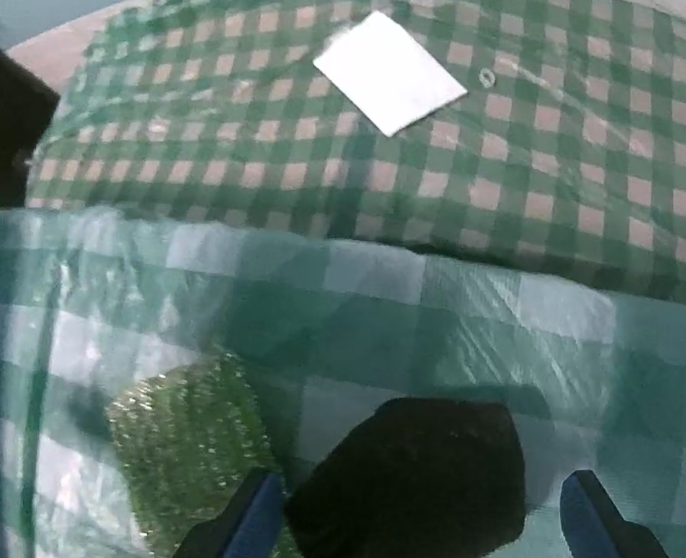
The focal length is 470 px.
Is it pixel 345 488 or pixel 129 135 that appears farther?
pixel 129 135

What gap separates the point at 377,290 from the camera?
0.540 ft

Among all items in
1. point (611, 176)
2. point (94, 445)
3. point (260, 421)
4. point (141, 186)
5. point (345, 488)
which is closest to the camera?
point (345, 488)

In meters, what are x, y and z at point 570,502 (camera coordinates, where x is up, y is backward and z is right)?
(-0.055, -0.098, 0.056)

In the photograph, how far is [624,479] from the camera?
0.128 m

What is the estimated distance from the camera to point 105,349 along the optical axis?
189 millimetres

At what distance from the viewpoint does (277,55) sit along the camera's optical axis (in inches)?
25.01

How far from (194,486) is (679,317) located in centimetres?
18.3

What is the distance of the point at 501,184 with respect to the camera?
0.500m

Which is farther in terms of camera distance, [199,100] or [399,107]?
[199,100]

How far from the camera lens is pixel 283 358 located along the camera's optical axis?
167 mm

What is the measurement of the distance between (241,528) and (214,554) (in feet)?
0.035

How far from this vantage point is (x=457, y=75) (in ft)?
1.778

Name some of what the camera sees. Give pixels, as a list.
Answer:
- glittery green mesh scrubber (189, 444)

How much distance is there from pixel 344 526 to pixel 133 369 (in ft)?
0.372

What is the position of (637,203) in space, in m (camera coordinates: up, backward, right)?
(0.099, -0.463, 0.329)

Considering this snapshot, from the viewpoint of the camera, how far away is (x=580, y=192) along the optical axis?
1.570 feet

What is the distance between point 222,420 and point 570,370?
118 millimetres
